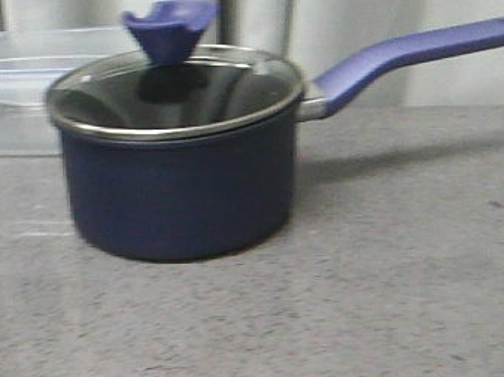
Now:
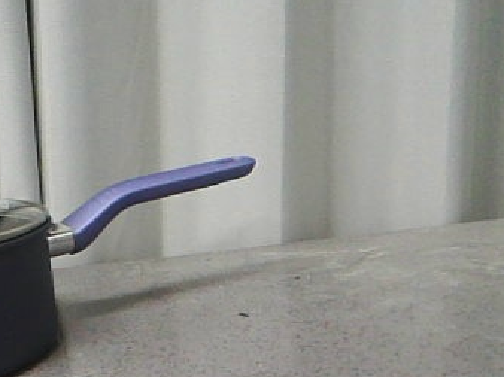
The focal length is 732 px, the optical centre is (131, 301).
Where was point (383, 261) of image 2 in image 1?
out of view
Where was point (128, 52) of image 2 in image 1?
out of view
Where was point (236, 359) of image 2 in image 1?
[482, 266]
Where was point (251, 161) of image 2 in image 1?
out of view
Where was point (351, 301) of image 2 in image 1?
out of view
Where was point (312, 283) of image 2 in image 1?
out of view
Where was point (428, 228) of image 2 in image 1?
out of view
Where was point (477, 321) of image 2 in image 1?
out of view
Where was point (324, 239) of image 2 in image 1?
out of view
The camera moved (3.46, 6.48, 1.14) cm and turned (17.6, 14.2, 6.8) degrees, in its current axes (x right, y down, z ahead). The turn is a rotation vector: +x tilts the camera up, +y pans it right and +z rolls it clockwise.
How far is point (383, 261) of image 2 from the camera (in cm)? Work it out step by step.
Match in image 1: out of view, so can't triangulate
Depth by eye ≈ 62.1 cm
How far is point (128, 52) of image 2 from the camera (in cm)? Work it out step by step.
Match in image 1: out of view, so can't triangulate
Depth by eye ≈ 66.4 cm
